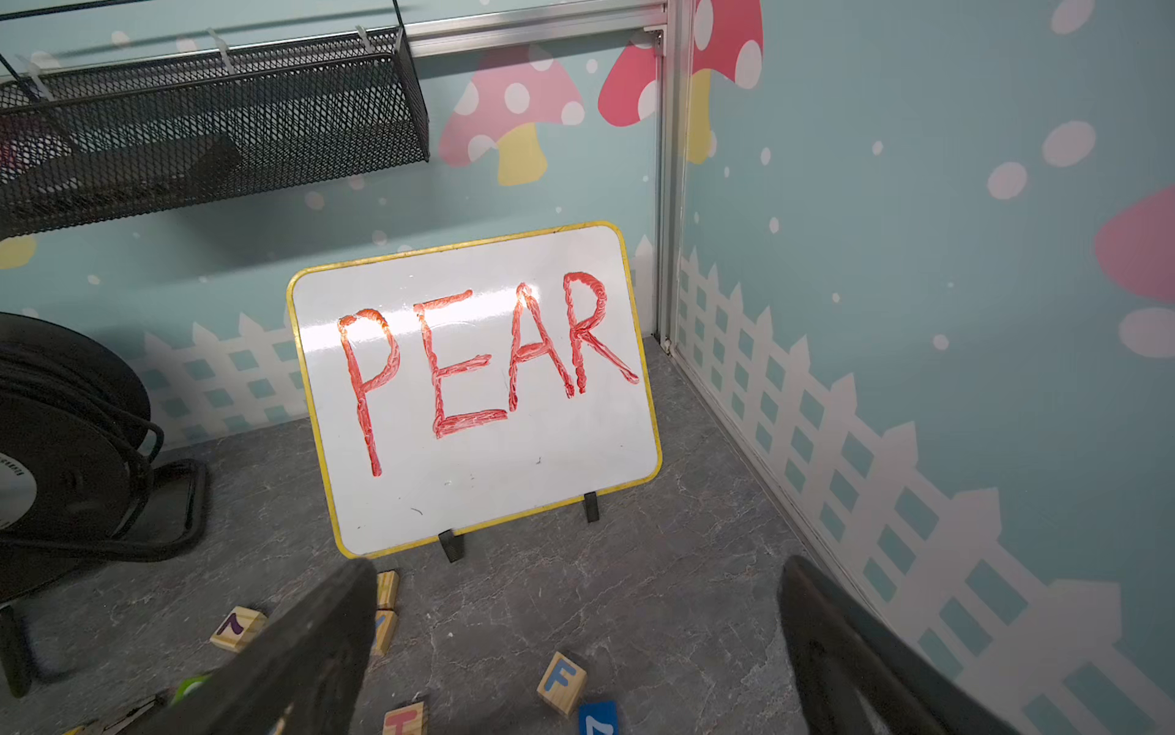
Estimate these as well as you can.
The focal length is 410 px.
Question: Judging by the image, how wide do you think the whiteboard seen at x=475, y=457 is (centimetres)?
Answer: About 35.2 centimetres.

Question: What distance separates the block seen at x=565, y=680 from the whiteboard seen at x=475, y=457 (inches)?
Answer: About 8.1 inches.

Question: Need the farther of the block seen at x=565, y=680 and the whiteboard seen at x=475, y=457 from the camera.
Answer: The whiteboard.

